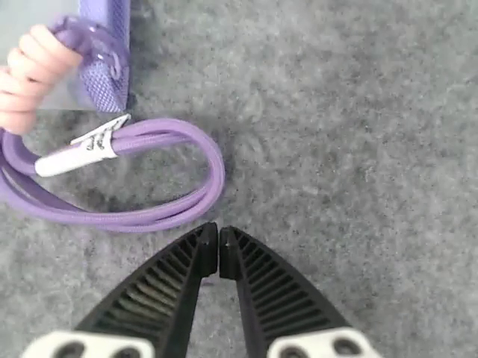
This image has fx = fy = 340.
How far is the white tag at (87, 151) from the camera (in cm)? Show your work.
Actual span ≈ 1.1 cm
Endpoints: (80, 137), (93, 163)
Span in the image = √((93 − 80)² + (163 − 137)²) = 29 px
Depth = focal length × actual span / span in the image = 340 × 1.1 / 29 = 12.9 cm
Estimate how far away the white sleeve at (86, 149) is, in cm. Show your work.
Actual span ≈ 1.0 cm
Endpoints: (80, 137), (93, 163)
Span in the image = √((93 − 80)² + (163 − 137)²) = 29 px
Depth = focal length × actual span / span in the image = 340 × 1.0 / 29 = 11.7 cm
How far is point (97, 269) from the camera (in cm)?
13.4
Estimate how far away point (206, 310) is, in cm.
13.3
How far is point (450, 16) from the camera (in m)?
0.158
